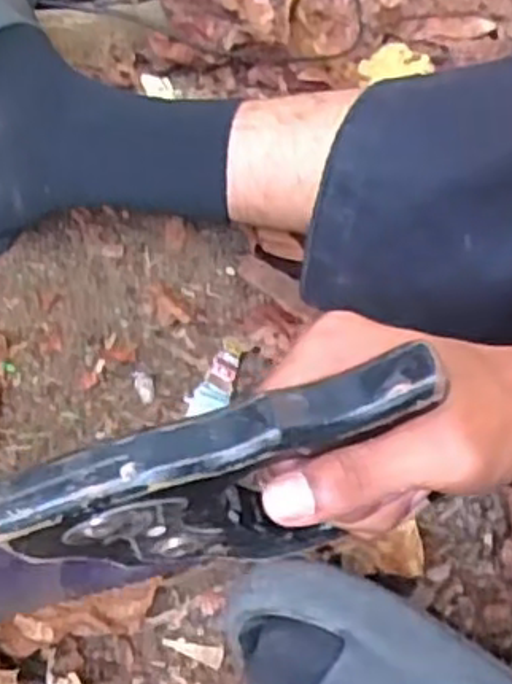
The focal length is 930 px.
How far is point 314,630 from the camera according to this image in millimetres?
452

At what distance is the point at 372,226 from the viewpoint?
1.866 feet

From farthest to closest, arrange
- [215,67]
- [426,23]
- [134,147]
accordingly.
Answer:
[426,23] > [215,67] > [134,147]

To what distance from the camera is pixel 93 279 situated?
701mm

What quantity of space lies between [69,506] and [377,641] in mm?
187

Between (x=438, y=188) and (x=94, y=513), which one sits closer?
(x=94, y=513)

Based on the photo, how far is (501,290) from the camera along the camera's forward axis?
0.57 metres

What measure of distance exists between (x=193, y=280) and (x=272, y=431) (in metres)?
0.40

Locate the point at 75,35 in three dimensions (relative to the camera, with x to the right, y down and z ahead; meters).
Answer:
(-0.168, -0.285, 0.844)

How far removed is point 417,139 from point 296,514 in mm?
296

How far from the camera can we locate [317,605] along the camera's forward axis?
0.45 metres

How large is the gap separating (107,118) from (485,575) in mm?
379

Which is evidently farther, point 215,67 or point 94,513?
point 215,67

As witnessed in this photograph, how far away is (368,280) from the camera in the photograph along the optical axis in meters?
0.58

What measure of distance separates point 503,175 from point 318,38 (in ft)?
1.41

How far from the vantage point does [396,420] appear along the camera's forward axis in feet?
1.10

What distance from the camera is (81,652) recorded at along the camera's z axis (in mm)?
529

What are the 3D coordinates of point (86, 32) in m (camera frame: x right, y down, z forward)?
(-0.159, -0.291, 0.852)

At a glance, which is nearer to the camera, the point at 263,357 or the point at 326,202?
the point at 326,202

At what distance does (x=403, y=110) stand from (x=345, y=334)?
0.25 meters

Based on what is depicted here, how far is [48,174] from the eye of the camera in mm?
613

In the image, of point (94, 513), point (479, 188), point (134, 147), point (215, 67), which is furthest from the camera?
point (215, 67)

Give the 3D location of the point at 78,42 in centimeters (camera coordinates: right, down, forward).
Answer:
(-16.6, -28.0, 84.7)
